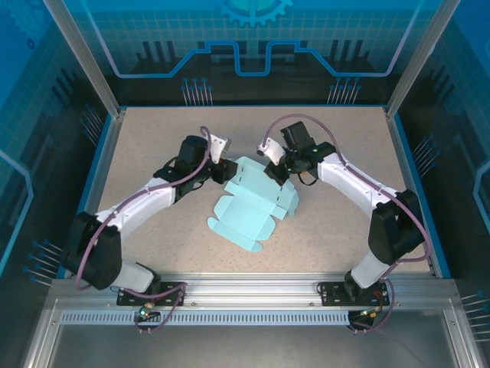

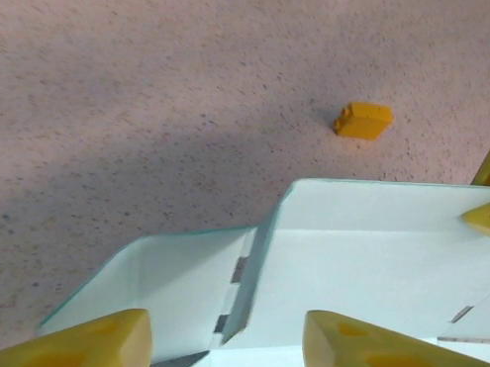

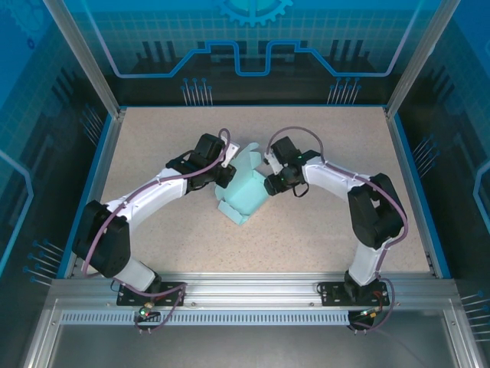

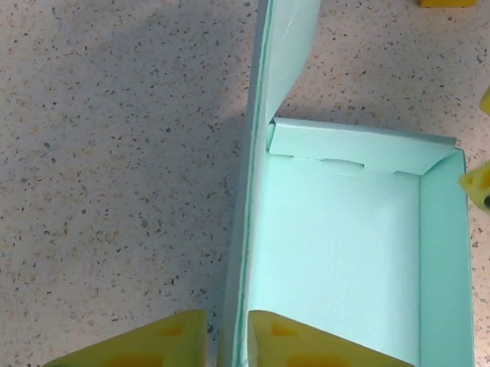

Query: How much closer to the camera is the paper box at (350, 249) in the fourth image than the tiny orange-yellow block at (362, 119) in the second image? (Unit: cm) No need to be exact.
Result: 10 centimetres
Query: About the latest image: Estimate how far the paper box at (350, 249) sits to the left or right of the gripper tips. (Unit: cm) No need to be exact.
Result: right: 7 centimetres
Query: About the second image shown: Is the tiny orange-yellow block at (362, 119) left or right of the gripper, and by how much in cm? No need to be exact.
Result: right: 12 centimetres
